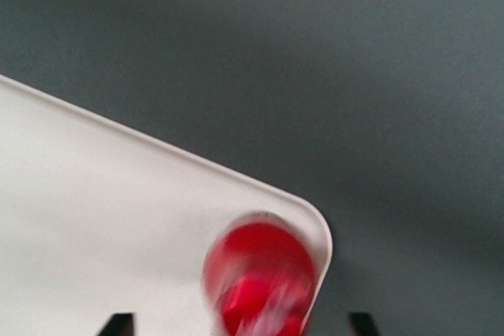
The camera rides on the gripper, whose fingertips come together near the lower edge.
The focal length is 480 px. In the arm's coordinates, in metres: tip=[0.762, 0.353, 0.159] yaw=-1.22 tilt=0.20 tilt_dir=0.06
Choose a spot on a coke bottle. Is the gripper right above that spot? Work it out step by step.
Coke bottle: pixel (261, 285)
Where the gripper would land: (235, 321)
Error right in the image ≈ 0.010 m
Error up in the image ≈ 0.012 m
Image right, in the arm's axes = (cos(yaw), sin(yaw)) = (cos(-1.22), sin(-1.22)) = (0.344, -0.939)
Image up, in the arm's axes = (-sin(yaw), cos(yaw)) = (0.939, 0.344)
Move = error right × image right + error up × image up = 0.010 × (0.344, -0.939) + 0.012 × (0.939, 0.344) = (0.015, -0.005) m
Goal = tip + move = (0.762, 0.353) + (0.015, -0.005) = (0.777, 0.348) m
Distance to move = √(0.015² + (-0.005)²) = 0.016 m
Lined up (within 0.02 m)? 0.016 < 0.02, so yes
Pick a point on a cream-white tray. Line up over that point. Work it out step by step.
Cream-white tray: pixel (50, 194)
Where the gripper would land: (235, 321)
Error right in the image ≈ -0.125 m
Error up in the image ≈ 0.049 m
Image right, in the arm's axes = (cos(yaw), sin(yaw)) = (cos(-1.22), sin(-1.22)) = (0.344, -0.939)
Image up, in the arm's axes = (-sin(yaw), cos(yaw)) = (0.939, 0.344)
Move = error right × image right + error up × image up = -0.125 × (0.344, -0.939) + 0.049 × (0.939, 0.344) = (0.003, 0.134) m
Goal = tip + move = (0.762, 0.353) + (0.003, 0.134) = (0.765, 0.487) m
Distance to move = √(0.003² + 0.134²) = 0.134 m
Already lined up (within 0.02 m)? 0.134 ≥ 0.02, so no
